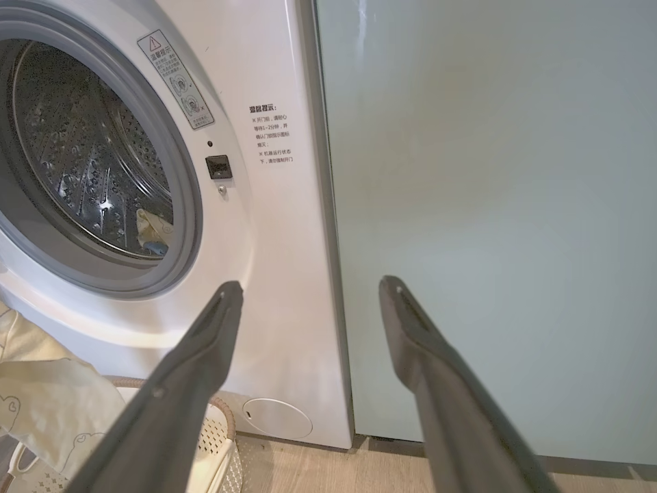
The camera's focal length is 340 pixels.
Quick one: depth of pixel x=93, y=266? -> The camera is separated from pixel x=93, y=266 by 46.7 cm.
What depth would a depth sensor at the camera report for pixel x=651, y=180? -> Pixel x=651, y=180 appears at a camera distance of 24.5 cm.
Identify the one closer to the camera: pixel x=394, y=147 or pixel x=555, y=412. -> Comparing how far pixel x=394, y=147 and pixel x=555, y=412 are from the camera, the nearer is pixel x=394, y=147.
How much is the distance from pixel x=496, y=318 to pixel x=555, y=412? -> From pixel x=496, y=318 to pixel x=555, y=412 it is 17.2 cm.
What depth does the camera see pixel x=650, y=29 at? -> Measured from the camera, pixel x=650, y=29 is 19.8 cm away.
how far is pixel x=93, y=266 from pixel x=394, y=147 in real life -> As the crow flies, pixel x=394, y=147 to pixel x=93, y=266 is 45.7 cm.
